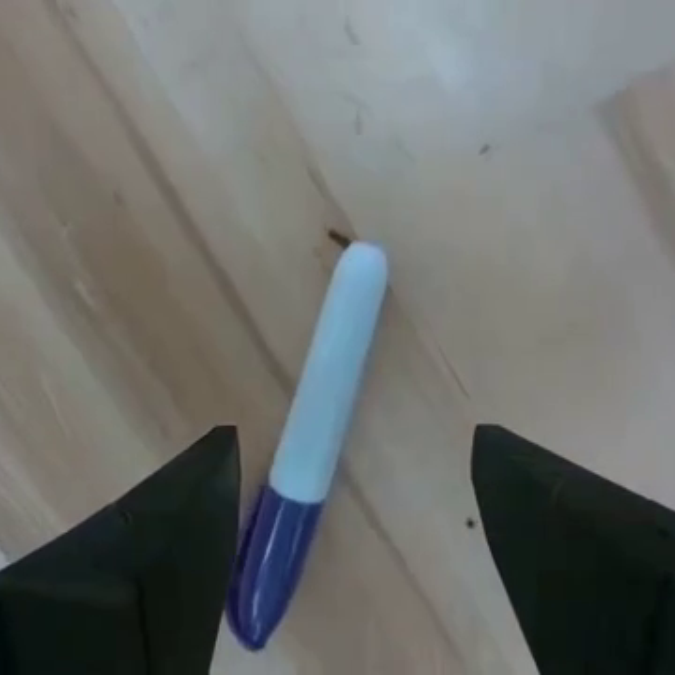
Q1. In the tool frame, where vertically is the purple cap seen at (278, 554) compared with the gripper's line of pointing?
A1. Down 28 mm.

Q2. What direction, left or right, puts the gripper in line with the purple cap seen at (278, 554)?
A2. Left.

